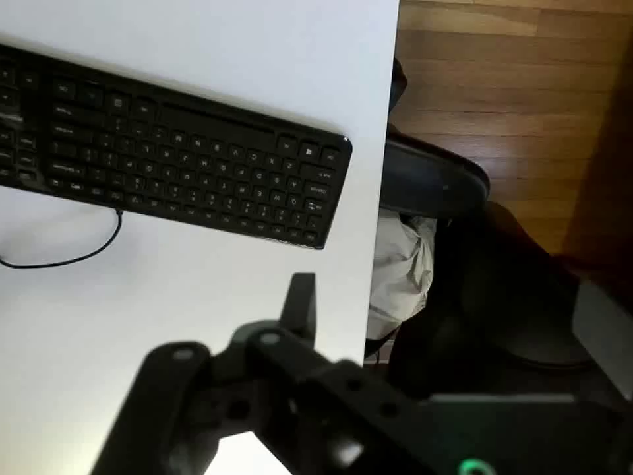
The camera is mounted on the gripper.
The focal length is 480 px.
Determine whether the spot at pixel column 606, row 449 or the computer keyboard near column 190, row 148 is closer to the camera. The spot at pixel column 606, row 449.
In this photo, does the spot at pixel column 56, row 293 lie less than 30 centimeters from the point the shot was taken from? Nope.
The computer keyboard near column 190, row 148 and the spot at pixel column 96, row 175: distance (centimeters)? 9.8 centimeters.
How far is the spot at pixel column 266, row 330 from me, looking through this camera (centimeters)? 11.7 centimeters.
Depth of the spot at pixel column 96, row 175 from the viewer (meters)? 0.510 meters.
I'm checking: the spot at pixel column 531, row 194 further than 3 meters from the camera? Nope.
